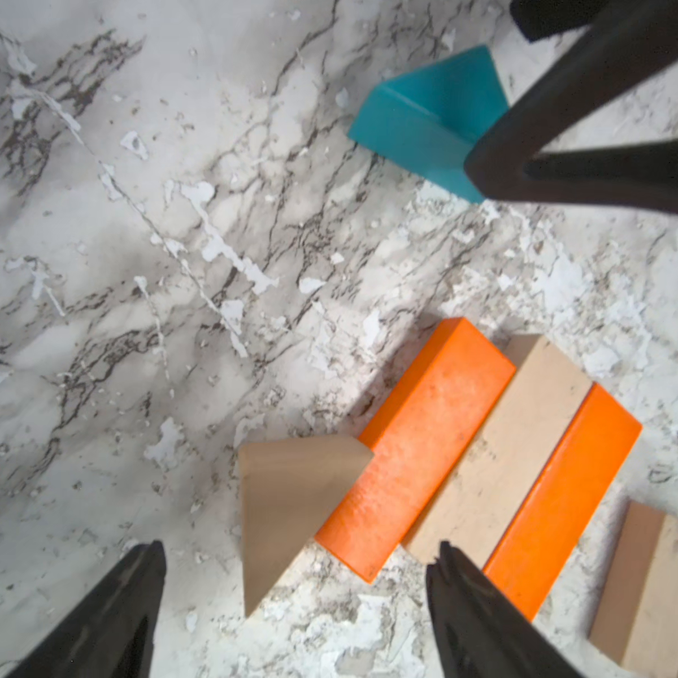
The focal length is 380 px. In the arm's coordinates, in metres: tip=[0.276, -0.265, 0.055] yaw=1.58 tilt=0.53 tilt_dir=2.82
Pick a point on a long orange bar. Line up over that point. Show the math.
Long orange bar: pixel (424, 425)
Spot straight below the gripper: (282, 534)
Error right in the image: about 0.052 m
Error up in the image: about 0.026 m
Image right, in the arm's axes = (cos(yaw), sin(yaw)) = (cos(1.58), sin(1.58)) = (-0.009, 1.000)
Image up, in the arm's axes = (-sin(yaw), cos(yaw)) = (-1.000, -0.009)
Move = error right * image right + error up * image up = 0.052 * (-0.009, 1.000) + 0.026 * (-1.000, -0.009) = (-0.026, 0.052) m
Target = tip + move = (0.276, -0.265) + (-0.026, 0.052) = (0.250, -0.213) m
Length of the move = sqrt((-0.026)^2 + 0.052^2) = 0.058 m
Lined up to begin with (within 0.02 m)? 0.058 >= 0.02, so no
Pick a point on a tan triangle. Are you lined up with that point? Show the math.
Tan triangle: pixel (296, 492)
Spot straight below the gripper: (282, 534)
Error right in the image: about 0.004 m
Error up in the image: about 0.011 m
Image right, in the arm's axes = (cos(yaw), sin(yaw)) = (cos(1.58), sin(1.58)) = (-0.009, 1.000)
Image up, in the arm's axes = (-sin(yaw), cos(yaw)) = (-1.000, -0.009)
Move = error right * image right + error up * image up = 0.004 * (-0.009, 1.000) + 0.011 * (-1.000, -0.009) = (-0.011, 0.004) m
Target = tip + move = (0.276, -0.265) + (-0.011, 0.004) = (0.265, -0.261) m
Length of the move = sqrt((-0.011)^2 + 0.004^2) = 0.012 m
Lined up (within 0.02 m)? 0.012 < 0.02, so yes
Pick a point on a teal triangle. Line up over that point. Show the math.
Teal triangle: pixel (428, 111)
Spot straight below the gripper: (282, 534)
Error right in the image: about 0.043 m
Error up in the image: about 0.116 m
Image right, in the arm's axes = (cos(yaw), sin(yaw)) = (cos(1.58), sin(1.58)) = (-0.009, 1.000)
Image up, in the arm's axes = (-sin(yaw), cos(yaw)) = (-1.000, -0.009)
Move = error right * image right + error up * image up = 0.043 * (-0.009, 1.000) + 0.116 * (-1.000, -0.009) = (-0.116, 0.042) m
Target = tip + move = (0.276, -0.265) + (-0.116, 0.042) = (0.160, -0.223) m
Length of the move = sqrt((-0.116)^2 + 0.042^2) = 0.123 m
Lined up to begin with (within 0.02 m)? 0.123 >= 0.02, so no
